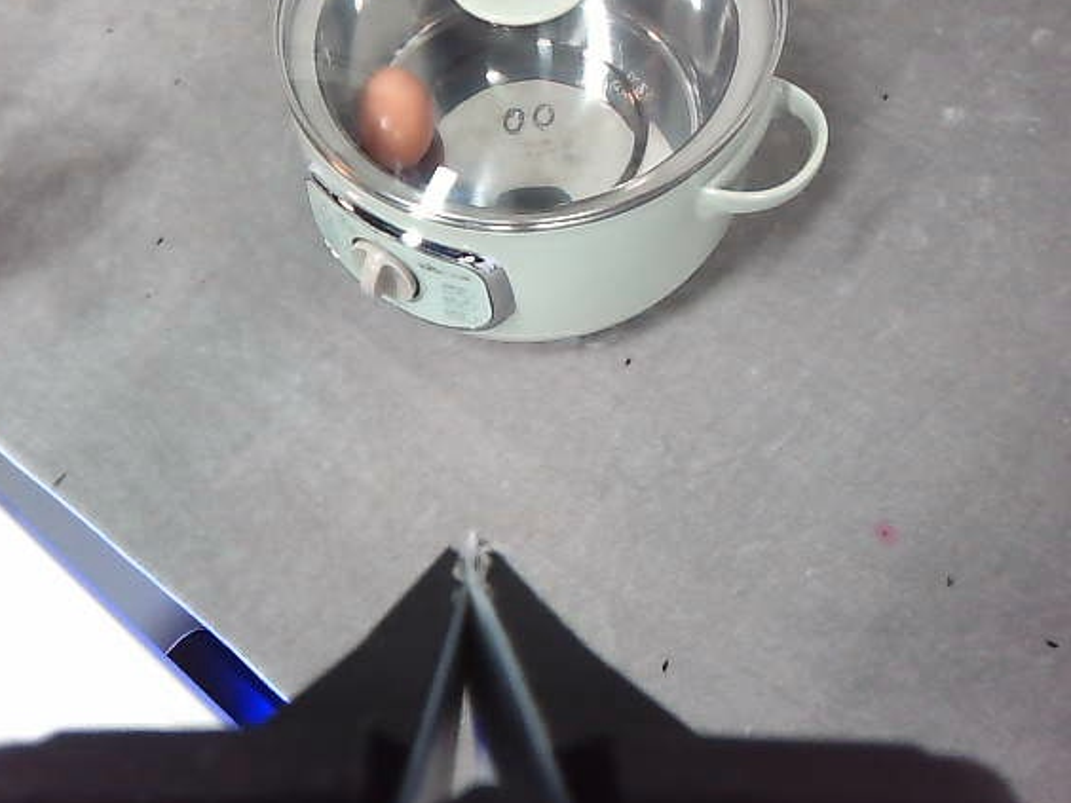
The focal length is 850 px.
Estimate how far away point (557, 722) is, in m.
0.08
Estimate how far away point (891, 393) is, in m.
0.47
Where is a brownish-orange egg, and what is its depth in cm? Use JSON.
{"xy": [397, 118], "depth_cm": 46.6}
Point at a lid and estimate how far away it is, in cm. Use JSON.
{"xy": [654, 63], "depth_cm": 47.7}
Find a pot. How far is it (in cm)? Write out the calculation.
Pixel: (616, 262)
Opposite edges: (302, 146), (828, 146)
Apparent size = 828 - 302 = 526 px
Real size ≈ 23.9 cm
Distance from the camera = focal length × real size / apparent size = 850 × 23.9 / 526 = 38.6 cm
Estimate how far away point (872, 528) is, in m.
0.44
